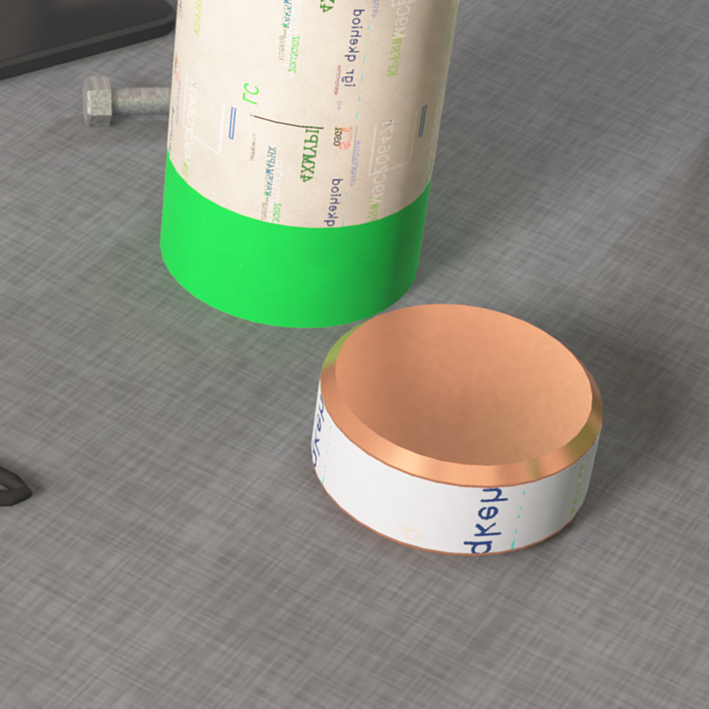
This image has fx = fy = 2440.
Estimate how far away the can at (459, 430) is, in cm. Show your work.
Physical size ≈ 8.3 cm
Endpoints: (316, 408), (595, 452)
Size in the image = √((595 − 316)² + (452 − 408)²) = 282 px
Depth = focal length × physical size ÷ size in the image = 2440 × 8.3 ÷ 282 = 71.8 cm
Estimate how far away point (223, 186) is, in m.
0.771
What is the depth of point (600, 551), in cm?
72.5
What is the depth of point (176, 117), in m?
0.780
